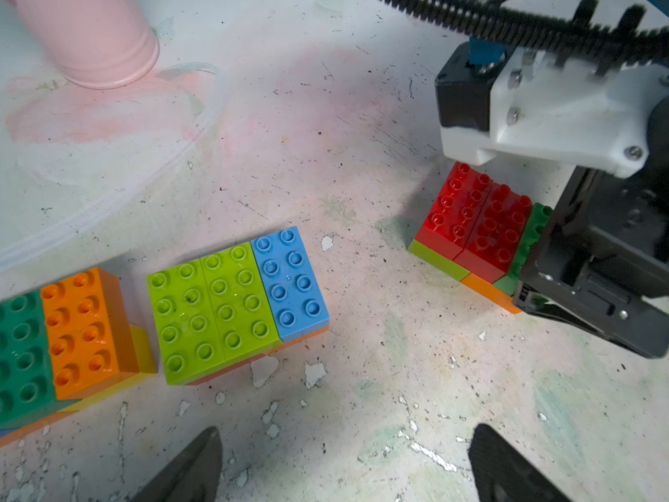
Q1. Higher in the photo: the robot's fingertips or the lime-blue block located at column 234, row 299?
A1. The lime-blue block located at column 234, row 299

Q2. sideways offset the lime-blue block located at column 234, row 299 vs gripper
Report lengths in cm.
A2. Left 6.7 cm

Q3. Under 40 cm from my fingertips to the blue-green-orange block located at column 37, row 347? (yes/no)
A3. Yes

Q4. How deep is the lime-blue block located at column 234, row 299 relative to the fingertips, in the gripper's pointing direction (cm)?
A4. Approximately 8.3 cm

